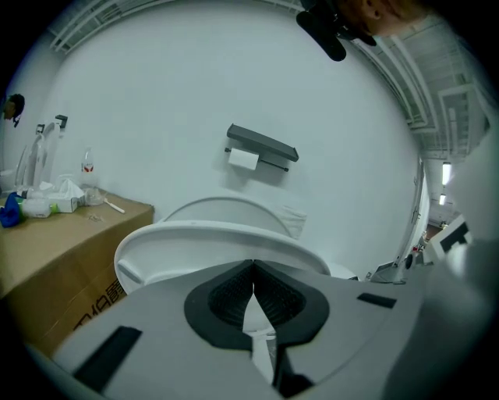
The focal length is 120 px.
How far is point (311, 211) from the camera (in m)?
0.58
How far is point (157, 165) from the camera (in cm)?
42.0
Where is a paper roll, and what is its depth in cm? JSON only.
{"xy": [242, 158], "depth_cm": 41.4}
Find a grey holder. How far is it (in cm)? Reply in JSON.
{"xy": [262, 145], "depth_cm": 39.5}
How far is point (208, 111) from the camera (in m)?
0.41
